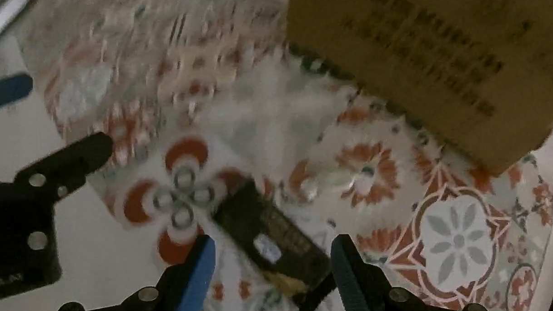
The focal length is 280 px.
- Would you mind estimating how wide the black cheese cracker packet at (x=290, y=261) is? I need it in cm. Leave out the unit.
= 3.5
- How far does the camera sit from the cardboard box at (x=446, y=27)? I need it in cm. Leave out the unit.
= 13.4
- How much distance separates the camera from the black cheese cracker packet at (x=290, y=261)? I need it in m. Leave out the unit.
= 0.163
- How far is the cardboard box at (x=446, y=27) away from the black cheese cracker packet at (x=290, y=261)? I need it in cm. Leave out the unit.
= 17.6
